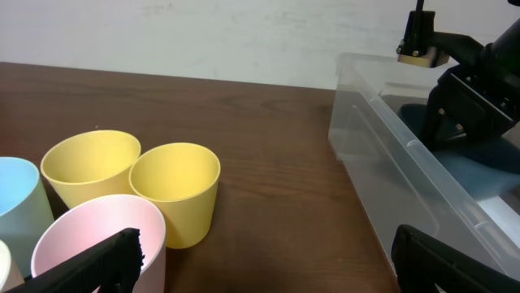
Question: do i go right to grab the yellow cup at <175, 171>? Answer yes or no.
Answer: No.

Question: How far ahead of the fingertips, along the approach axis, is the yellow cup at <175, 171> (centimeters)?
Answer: Approximately 16.4cm.

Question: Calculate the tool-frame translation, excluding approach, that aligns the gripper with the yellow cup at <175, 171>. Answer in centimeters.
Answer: Left by 8.9cm, down by 7.1cm.

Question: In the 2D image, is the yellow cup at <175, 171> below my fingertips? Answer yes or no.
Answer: No.

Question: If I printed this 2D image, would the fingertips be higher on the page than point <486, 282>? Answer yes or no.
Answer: Yes.

